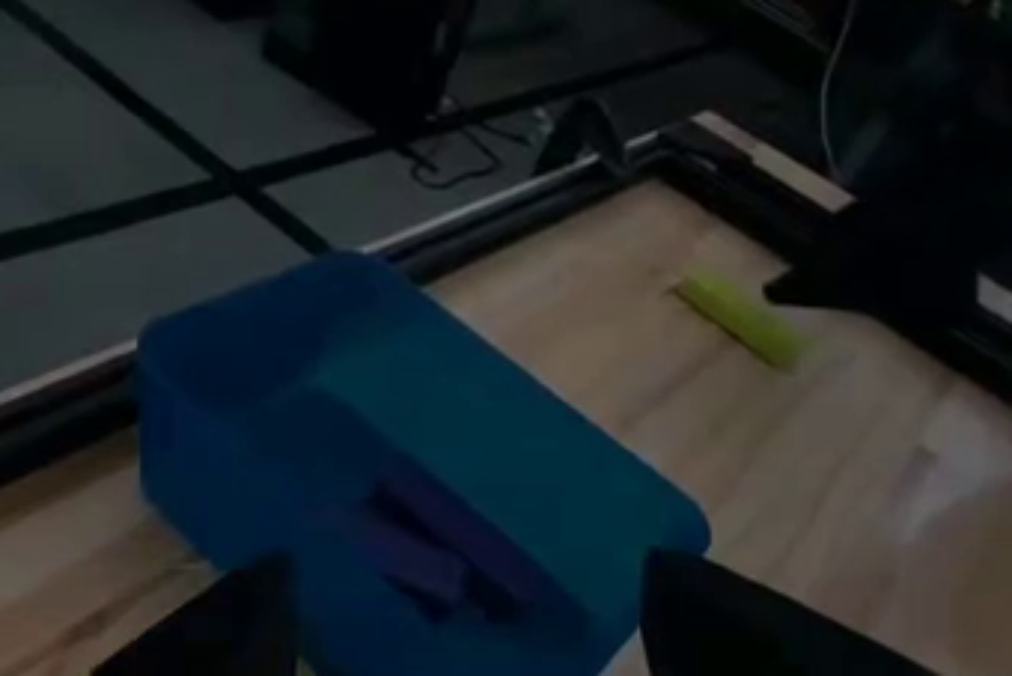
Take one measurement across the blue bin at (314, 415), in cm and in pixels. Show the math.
Physical span ≈ 19.1 cm
Edges: (199, 304), (599, 674)
Span in the image = √((599 - 199)² + (674 - 304)²) = 545 px
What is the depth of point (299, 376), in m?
0.422
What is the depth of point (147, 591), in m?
0.336
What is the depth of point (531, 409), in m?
0.377
